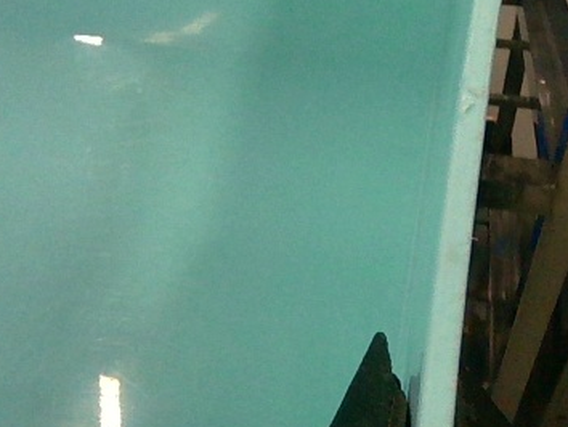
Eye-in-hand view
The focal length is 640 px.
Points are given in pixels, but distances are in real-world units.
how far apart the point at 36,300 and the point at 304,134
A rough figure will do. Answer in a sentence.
The point at 304,134 lies at a distance from the point at 36,300 of about 4 inches.
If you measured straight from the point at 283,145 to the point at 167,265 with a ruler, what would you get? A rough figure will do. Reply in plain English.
Straight-line distance, the point at 283,145 to the point at 167,265: 2 inches.
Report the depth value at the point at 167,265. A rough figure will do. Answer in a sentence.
From the viewpoint of this photo, the point at 167,265 is 7 inches away.
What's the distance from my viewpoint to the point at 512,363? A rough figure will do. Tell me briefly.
The point at 512,363 is at a depth of 32 inches.
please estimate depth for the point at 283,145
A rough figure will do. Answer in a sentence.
As far as I can tell, the point at 283,145 is 8 inches from the camera.
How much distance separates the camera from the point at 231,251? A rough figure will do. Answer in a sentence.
From the viewpoint of this photo, the point at 231,251 is 7 inches away.
